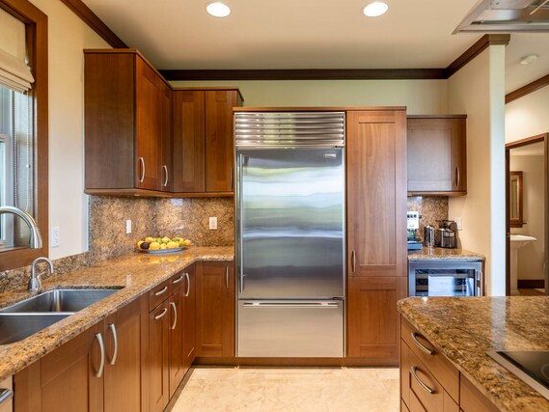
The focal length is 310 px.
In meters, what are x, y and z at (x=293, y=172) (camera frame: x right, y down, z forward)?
(0.16, -0.27, 2.51)

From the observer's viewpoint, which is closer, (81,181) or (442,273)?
(81,181)

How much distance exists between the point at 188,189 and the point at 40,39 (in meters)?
1.39

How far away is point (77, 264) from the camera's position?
80.5 inches

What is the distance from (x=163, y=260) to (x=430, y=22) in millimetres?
2656

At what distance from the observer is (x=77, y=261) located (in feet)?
6.72

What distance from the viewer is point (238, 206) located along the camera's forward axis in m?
2.52

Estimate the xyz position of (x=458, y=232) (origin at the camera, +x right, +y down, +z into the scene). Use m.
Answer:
(1.74, 0.25, 2.90)

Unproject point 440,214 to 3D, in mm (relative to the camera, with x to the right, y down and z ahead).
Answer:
(1661, 87, 3076)

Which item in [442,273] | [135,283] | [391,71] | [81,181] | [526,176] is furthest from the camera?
[526,176]

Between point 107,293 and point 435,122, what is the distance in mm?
2848

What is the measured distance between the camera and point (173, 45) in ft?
8.75

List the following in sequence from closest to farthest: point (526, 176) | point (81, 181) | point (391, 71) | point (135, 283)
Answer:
point (135, 283), point (81, 181), point (391, 71), point (526, 176)

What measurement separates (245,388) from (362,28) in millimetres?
2841

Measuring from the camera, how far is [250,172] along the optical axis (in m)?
2.53

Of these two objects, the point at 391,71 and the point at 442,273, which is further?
the point at 391,71

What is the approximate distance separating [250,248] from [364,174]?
3.62ft

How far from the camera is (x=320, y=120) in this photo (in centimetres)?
256

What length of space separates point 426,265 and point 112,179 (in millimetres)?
2458

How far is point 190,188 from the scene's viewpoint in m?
2.79

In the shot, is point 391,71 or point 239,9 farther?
point 391,71

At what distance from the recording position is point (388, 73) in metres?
3.08

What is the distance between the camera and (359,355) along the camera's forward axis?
2529mm
